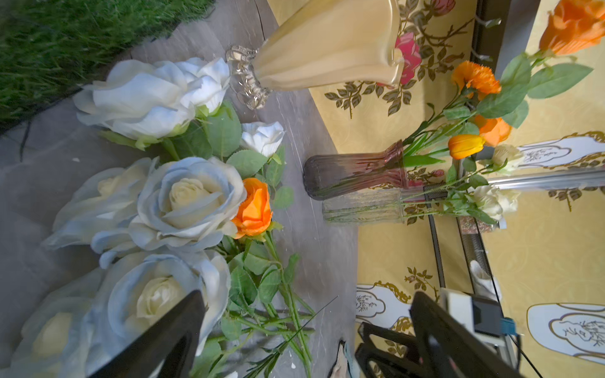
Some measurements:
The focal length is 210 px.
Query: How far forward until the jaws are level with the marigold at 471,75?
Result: around 29.3 centimeters
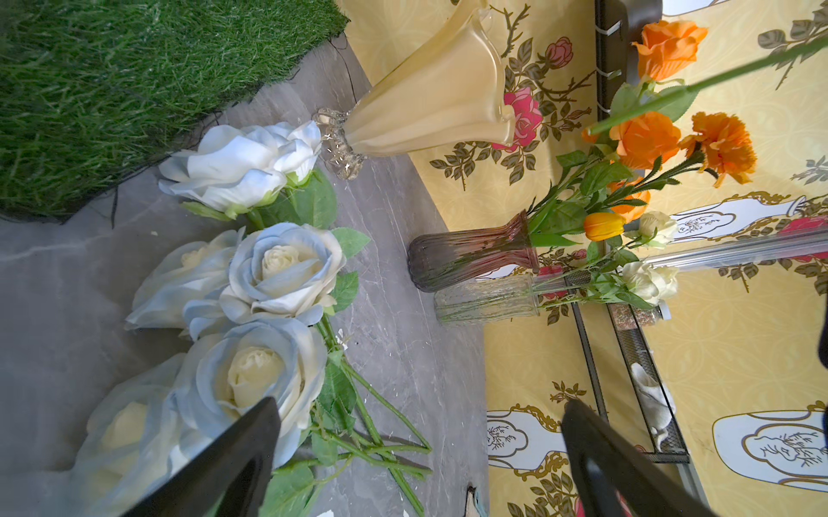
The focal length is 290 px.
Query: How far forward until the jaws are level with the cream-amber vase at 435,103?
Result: around 27.1 centimeters
